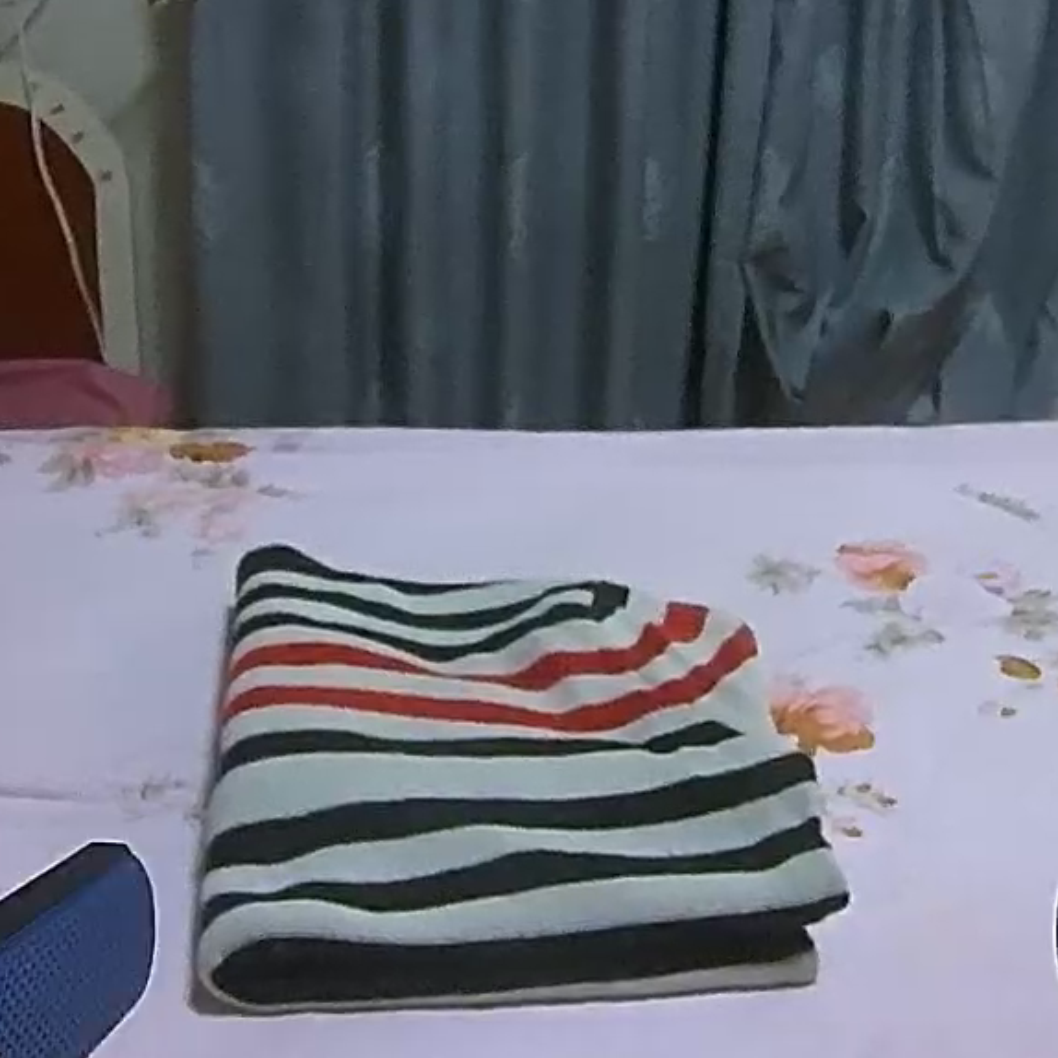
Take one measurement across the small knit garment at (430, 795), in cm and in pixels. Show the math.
Physical size ≈ 23.0 cm
Edges: (218, 772), (823, 838)
Size in the image = √((823 - 218)² + (838 - 772)²) = 609 px
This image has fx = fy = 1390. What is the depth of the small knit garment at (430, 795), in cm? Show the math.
Depth = focal length × physical size / size in the image = 1390 × 23.0 / 609 = 52.5 cm
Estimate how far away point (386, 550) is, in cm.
74.3
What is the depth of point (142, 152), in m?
1.781
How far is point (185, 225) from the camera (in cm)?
181.0
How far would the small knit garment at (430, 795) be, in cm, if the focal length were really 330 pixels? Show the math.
Depth = focal length × physical size / size in the image = 330 × 23.0 / 609 = 12.5 cm
